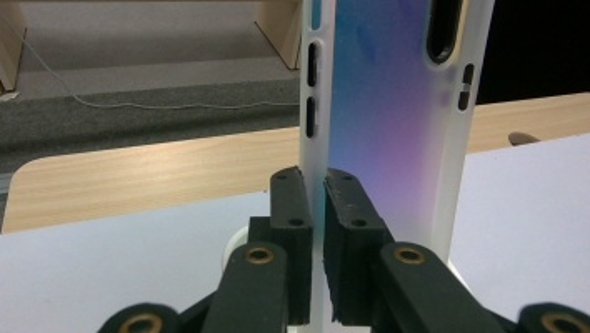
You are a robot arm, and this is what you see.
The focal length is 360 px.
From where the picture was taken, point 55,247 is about 236 mm away.
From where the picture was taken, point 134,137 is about 1285 mm away.
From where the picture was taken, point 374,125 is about 161 mm away.
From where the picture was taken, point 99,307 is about 213 mm away.
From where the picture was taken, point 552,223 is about 331 mm away.
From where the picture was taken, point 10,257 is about 225 mm away.
